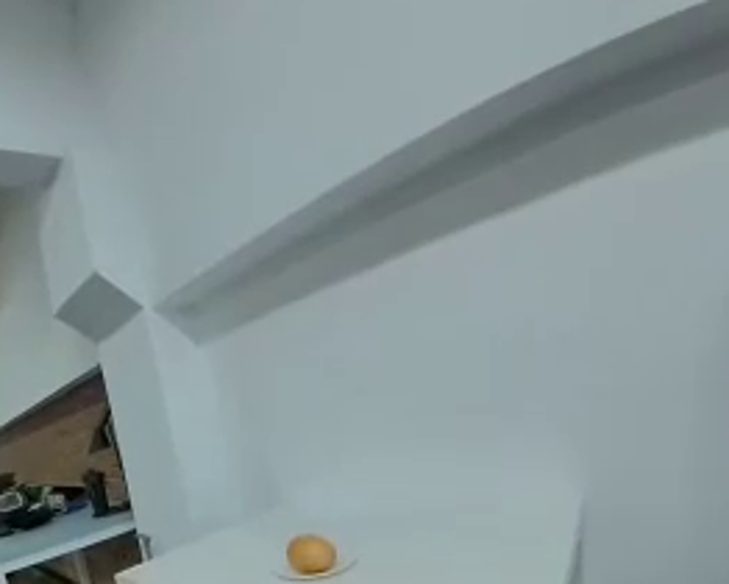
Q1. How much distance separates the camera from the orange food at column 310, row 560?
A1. 595 mm.

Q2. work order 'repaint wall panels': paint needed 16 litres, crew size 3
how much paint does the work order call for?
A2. the work order calls for 16 litres of paint.

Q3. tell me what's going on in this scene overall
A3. it's a mostly white room with plain walls and a long, greyish recessed ledge running up across the wall. at the bottom there's a white table with a round orange-brown item on a plate. off to the left you can see part of another surface with some dark cluttered things on it.

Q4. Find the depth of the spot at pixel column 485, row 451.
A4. 926 mm.

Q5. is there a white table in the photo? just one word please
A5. yes

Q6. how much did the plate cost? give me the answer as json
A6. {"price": null, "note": "can't tell the price from a photo"}

